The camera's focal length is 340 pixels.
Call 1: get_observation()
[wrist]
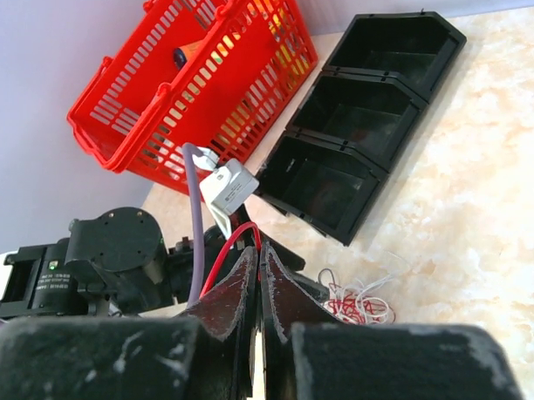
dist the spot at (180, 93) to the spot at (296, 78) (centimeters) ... 26.2
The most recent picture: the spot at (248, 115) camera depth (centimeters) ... 64.7
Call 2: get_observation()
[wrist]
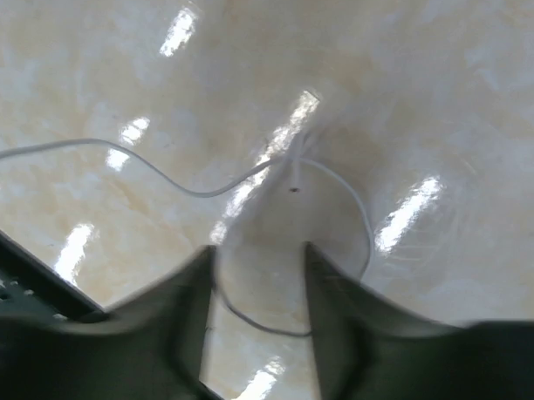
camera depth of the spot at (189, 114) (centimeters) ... 15.3
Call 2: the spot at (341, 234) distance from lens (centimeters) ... 15.0
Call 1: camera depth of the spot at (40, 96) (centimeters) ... 69.8
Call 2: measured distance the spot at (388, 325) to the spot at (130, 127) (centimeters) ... 14.1
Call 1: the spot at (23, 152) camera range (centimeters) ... 69.4
